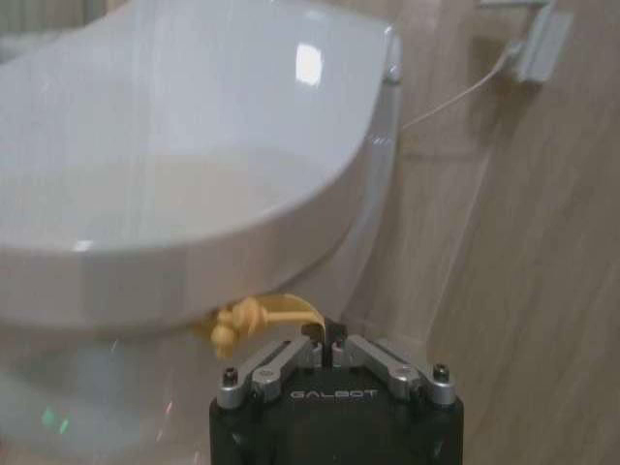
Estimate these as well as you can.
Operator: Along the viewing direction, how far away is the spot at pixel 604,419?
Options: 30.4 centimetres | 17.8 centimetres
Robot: 30.4 centimetres
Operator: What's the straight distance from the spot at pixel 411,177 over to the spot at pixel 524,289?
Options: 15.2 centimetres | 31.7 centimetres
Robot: 31.7 centimetres
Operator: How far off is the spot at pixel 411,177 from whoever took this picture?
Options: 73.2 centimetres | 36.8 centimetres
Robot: 73.2 centimetres
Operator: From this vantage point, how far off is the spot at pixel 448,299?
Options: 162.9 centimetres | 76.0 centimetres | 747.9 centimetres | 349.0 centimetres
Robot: 76.0 centimetres
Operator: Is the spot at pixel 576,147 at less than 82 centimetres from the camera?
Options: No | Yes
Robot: Yes
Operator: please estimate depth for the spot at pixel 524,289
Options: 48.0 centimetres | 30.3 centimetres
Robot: 48.0 centimetres
